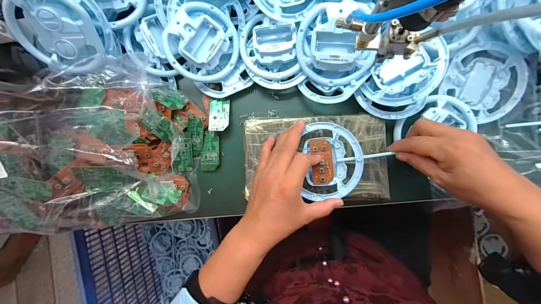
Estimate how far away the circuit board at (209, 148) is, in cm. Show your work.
Edges: (210, 131), (209, 171)
Real size ≈ 6.2 cm
Size in pixels = √((210 − 209)² + (171 − 131)²) = 40 px
Focal length ≈ 240 px
Distance from the camera = focal length × real size ÷ size in pixels = 240 × 6.2 ÷ 40 = 37.2 cm
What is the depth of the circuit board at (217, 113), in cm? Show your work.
Edges: (220, 99), (218, 131)
Real size ≈ 5.0 cm
Size in pixels = √((220 − 218)² + (131 − 99)²) = 32 px
Distance from the camera = focal length × real size ÷ size in pixels = 240 × 5.0 ÷ 32 = 37.5 cm
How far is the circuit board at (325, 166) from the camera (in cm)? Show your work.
Edges: (320, 138), (323, 184)
Real size ≈ 6.3 cm
Size in pixels = √((323 − 320)² + (184 − 138)²) = 46 px
Distance from the camera = focal length × real size ÷ size in pixels = 240 × 6.3 ÷ 46 = 32.9 cm
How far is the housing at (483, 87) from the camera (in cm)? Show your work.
Edges: (523, 57), (476, 119)
Real size ≈ 10.6 cm
Size in pixels = √((523 − 476)² + (119 − 57)²) = 78 px
Distance from the camera = focal length × real size ÷ size in pixels = 240 × 10.6 ÷ 78 = 32.6 cm
